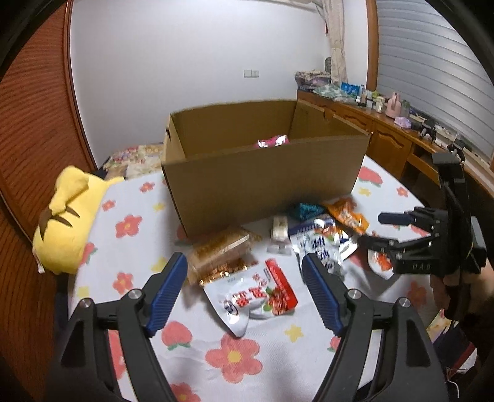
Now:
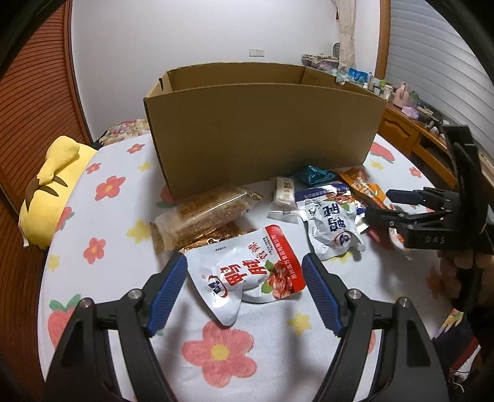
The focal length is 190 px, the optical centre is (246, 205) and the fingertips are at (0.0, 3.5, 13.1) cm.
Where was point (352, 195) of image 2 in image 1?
[337, 227]
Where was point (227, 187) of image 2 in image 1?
[233, 228]
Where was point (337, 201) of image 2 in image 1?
[324, 233]
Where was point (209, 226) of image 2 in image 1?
[221, 263]
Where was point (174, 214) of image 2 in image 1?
[193, 255]
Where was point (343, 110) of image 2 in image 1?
[329, 155]
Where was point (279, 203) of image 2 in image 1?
[276, 240]
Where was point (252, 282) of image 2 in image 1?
[256, 304]
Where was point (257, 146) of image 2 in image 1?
[256, 194]
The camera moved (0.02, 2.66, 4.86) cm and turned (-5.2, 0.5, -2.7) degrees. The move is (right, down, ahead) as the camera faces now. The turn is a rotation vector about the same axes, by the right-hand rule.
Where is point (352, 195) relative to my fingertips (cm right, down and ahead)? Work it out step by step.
Same point in image 1: (337, 227)
Lens distortion: too large to triangulate
Depth: about 20.2 cm
Right of the camera: about 12.8 cm
Down from the camera: about -1.1 cm
From the fingertips = (right, down, depth) - fingertips = (12.8, -1.1, 20.2) - (0.0, 3.5, 13.1) = (12.8, -4.6, 7.1) cm
Between the fingers? no
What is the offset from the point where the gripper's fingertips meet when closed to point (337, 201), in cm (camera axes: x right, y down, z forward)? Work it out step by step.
Same point in image 1: (324, 233)
Lens distortion: too large to triangulate
Depth: about 19.2 cm
Right of the camera: about 10.1 cm
Down from the camera: about -0.4 cm
From the fingertips = (right, down, depth) - fingertips = (10.1, -0.4, 19.2) - (0.0, 3.5, 13.1) = (10.1, -3.9, 6.1) cm
Between the fingers? no
